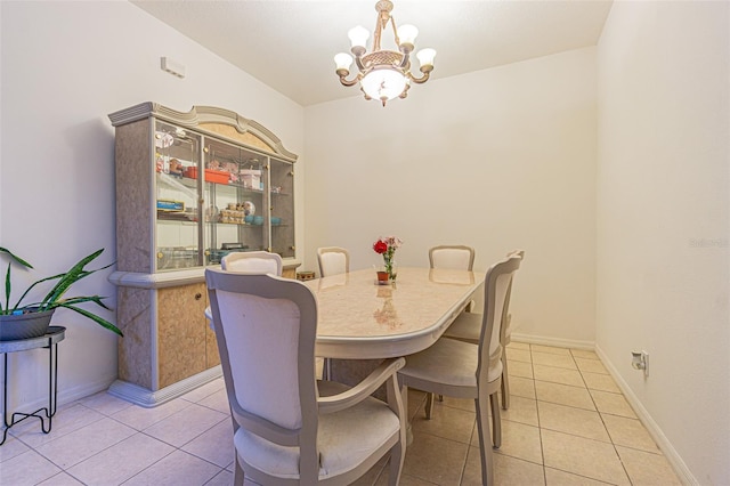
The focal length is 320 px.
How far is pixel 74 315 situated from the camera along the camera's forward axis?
213 centimetres

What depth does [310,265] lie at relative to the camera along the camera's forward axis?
4.40m

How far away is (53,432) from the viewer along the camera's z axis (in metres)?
1.75

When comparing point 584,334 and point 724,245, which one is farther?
point 584,334

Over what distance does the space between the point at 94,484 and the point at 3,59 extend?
2.34 metres

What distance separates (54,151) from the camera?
2.04 m

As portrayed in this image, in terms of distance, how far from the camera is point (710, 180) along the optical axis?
1.25 metres

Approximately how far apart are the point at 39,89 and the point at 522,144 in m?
3.82

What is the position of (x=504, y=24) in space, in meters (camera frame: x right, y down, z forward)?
(1.16, -1.82, 2.63)

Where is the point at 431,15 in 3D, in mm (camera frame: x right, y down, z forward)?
(529, -1806, 2506)

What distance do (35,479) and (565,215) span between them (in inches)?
157

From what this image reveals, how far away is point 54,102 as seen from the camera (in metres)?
2.03

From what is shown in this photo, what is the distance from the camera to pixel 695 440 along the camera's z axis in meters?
1.31

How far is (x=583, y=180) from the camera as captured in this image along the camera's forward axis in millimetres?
2967

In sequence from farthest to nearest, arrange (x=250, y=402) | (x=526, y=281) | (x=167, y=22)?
(x=526, y=281) > (x=167, y=22) > (x=250, y=402)

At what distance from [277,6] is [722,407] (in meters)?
3.37

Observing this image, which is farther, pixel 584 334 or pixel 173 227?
pixel 584 334

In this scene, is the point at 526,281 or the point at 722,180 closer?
the point at 722,180

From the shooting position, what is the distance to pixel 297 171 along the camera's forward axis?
14.1ft

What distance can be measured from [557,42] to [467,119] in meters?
0.98

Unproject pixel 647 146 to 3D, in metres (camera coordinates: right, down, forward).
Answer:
(1.64, -0.56, 1.83)

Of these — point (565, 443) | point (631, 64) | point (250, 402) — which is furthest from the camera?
point (631, 64)

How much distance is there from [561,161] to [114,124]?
3.76 meters
